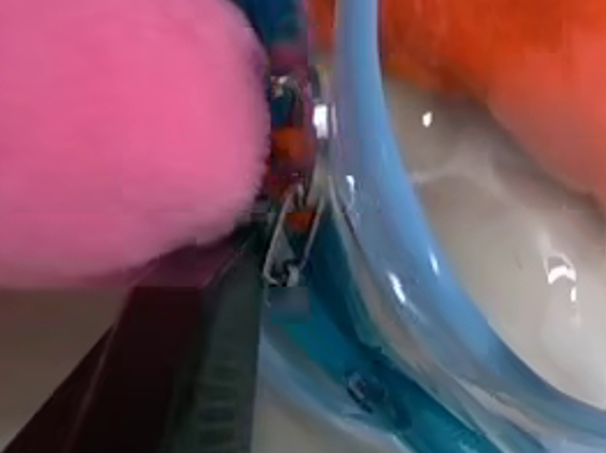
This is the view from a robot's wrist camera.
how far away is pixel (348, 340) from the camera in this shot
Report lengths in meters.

0.111 meters.

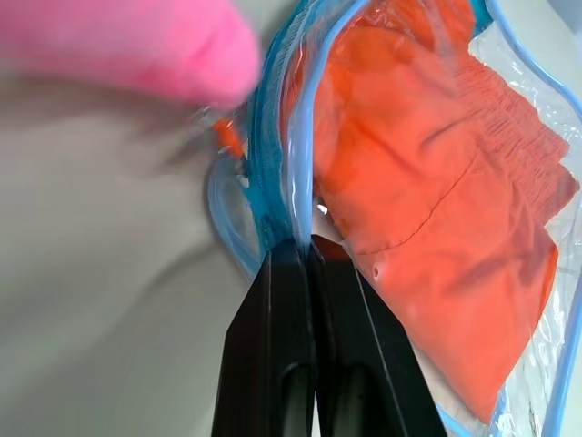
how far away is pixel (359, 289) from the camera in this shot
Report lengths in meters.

0.070 meters.

